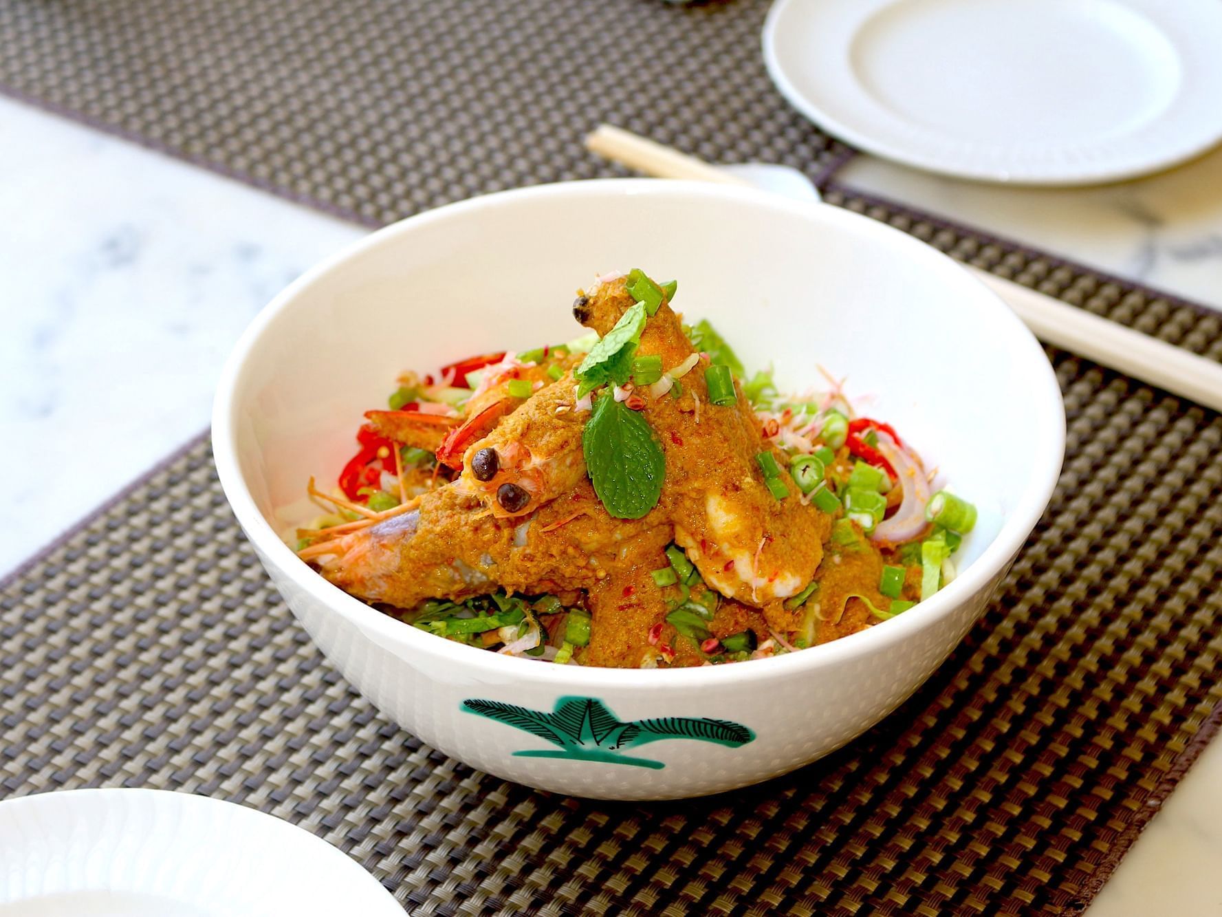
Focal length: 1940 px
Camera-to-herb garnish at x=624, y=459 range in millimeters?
~394 millimetres

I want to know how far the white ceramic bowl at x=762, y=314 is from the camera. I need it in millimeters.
~491 millimetres

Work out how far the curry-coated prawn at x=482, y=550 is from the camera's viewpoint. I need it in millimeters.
~407 millimetres

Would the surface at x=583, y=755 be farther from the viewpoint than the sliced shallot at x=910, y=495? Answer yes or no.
no

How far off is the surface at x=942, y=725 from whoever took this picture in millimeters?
~436 millimetres

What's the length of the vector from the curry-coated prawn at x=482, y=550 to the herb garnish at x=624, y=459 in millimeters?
~38 millimetres

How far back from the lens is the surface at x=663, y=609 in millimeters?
~411 millimetres

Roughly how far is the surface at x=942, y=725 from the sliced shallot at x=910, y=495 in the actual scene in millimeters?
~54 millimetres

